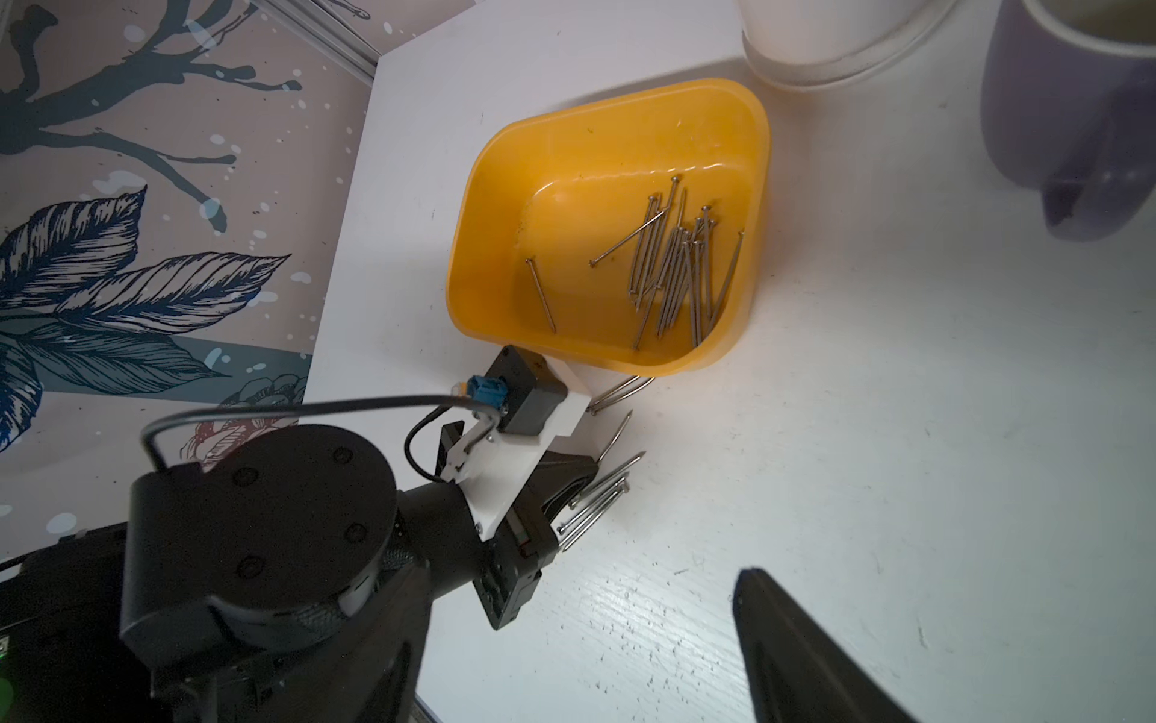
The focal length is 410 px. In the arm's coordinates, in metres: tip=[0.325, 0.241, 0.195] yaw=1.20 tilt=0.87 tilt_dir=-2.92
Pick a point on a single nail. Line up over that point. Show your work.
Single nail: pixel (542, 296)
Spot straight below the gripper: (750, 510)
Error right in the image ≈ -0.160 m
Error up in the image ≈ 0.159 m
Image right, in the arm's axes = (cos(yaw), sin(yaw)) = (cos(1.20), sin(1.20)) = (0.362, 0.932)
Image up, in the arm's axes = (-sin(yaw), cos(yaw)) = (-0.932, 0.362)
Move = error right × image right + error up × image up = -0.160 × (0.362, 0.932) + 0.159 × (-0.932, 0.362) = (-0.206, -0.092) m
Goal = tip + move = (0.325, 0.241) + (-0.206, -0.092) = (0.119, 0.149) m
Distance to move = √((-0.206)² + (-0.092)²) = 0.226 m
Lined up already (within 0.02 m)? 0.226 ≥ 0.02, so no
